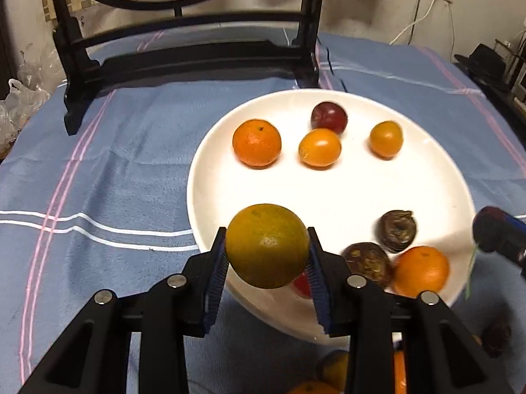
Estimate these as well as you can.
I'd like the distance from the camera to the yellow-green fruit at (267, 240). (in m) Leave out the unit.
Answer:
0.092
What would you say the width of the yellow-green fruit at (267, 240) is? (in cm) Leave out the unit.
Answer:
3.4
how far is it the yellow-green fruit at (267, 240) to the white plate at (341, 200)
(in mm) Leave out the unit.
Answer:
134
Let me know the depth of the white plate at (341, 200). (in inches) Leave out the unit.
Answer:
8.2
